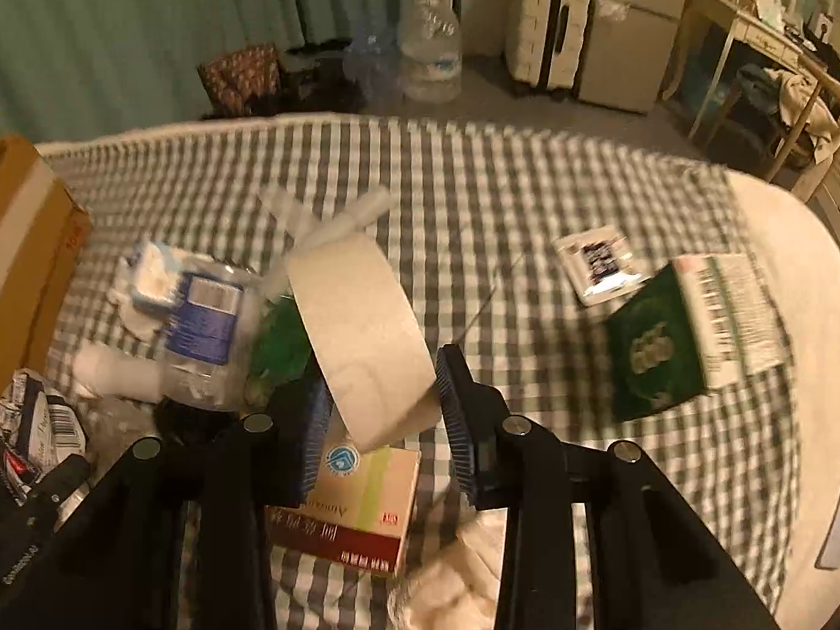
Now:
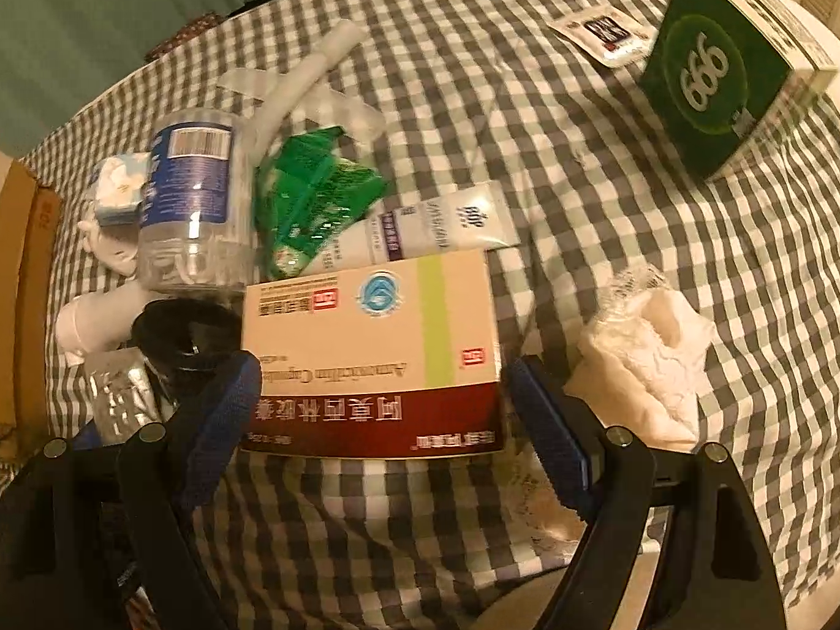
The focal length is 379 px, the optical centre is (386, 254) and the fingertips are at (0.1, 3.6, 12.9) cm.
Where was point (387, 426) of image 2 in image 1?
[324, 541]
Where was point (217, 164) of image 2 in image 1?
[226, 318]
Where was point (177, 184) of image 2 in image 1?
[193, 327]
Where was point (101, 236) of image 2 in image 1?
[131, 309]
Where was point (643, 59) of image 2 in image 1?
[618, 298]
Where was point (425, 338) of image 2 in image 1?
[363, 498]
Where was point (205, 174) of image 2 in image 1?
[215, 326]
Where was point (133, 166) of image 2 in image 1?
[170, 263]
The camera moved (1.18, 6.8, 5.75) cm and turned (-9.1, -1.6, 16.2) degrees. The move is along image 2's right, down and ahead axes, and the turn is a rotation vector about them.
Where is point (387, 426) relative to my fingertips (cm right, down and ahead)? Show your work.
In image 1: (324, 541)
Lens distortion: too large to triangulate
Depth by eye ≈ 11.9 cm
Right of the camera ≈ 0.0 cm
Down from the camera ≈ 5.8 cm
Offset = (right, down, depth) - fingertips = (0.0, 5.8, 11.9) - (0.1, 3.6, 12.9) = (-0.1, 2.2, -1.0) cm
Would the fingertips close on that exact spot? no
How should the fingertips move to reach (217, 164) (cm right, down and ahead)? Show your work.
In image 1: (226, 318)
Lens distortion: too large to triangulate
Depth by eye ≈ 16.3 cm
Right of the camera ≈ -8.0 cm
Down from the camera ≈ -4.3 cm
Offset = (right, down, depth) - fingertips = (-8.0, -4.3, 16.3) - (0.1, 3.6, 12.9) = (-8.1, -7.9, 3.4) cm
Would the fingertips close on that exact spot? no
